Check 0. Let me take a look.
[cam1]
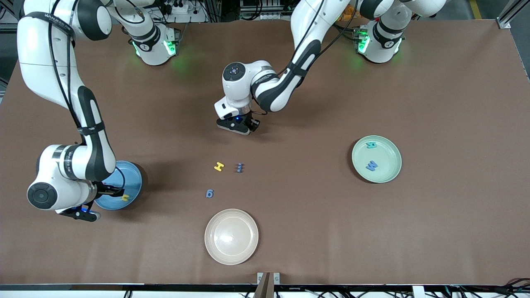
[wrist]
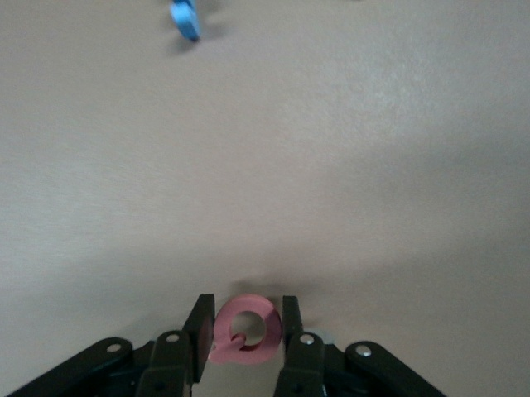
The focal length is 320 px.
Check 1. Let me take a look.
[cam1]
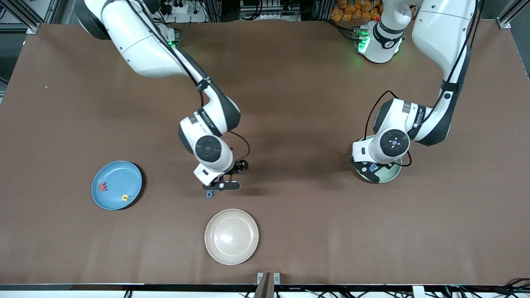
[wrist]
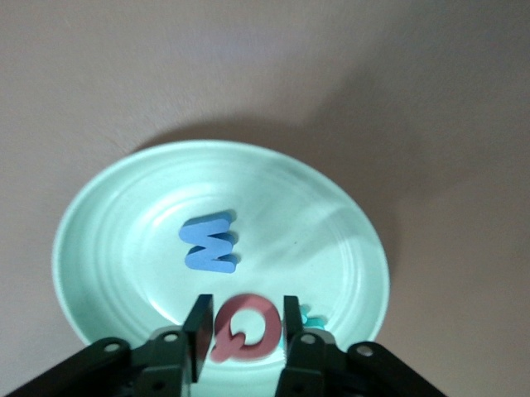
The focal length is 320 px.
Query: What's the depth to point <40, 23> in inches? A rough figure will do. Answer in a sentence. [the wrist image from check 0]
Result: Relative to the camera, point <40, 23> sits at a depth of 7 inches.
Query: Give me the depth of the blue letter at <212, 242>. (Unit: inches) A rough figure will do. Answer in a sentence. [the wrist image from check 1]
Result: The blue letter at <212, 242> has a depth from the camera of 8 inches.
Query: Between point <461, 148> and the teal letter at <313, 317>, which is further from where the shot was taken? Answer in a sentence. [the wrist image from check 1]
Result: When the teal letter at <313, 317> and point <461, 148> are compared by camera distance, the farther is the teal letter at <313, 317>.
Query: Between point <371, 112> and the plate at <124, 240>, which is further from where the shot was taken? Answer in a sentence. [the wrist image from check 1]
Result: Between the plate at <124, 240> and point <371, 112>, the more distant from the lens is the plate at <124, 240>.
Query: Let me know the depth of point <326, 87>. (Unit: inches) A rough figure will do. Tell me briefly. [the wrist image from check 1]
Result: The camera depth at point <326, 87> is 7 inches.
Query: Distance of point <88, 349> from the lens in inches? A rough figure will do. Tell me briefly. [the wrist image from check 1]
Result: Along the camera's viewing axis, point <88, 349> is 4 inches out.
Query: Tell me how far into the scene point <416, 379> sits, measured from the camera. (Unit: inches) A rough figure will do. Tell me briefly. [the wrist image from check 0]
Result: The camera is separated from point <416, 379> by 4 inches.
